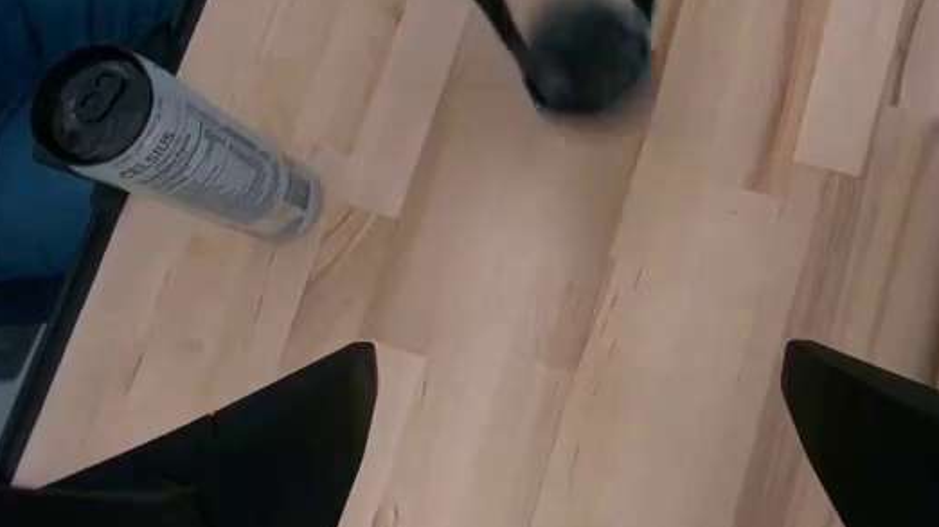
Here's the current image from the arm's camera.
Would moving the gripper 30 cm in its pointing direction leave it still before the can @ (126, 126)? No
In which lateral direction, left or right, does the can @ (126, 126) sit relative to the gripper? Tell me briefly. The can @ (126, 126) lies to the gripper's left.
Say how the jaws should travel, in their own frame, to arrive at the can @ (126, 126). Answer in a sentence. It's 18.1 cm left, 2.4 cm up and 15.0 cm forward in the gripper's frame.
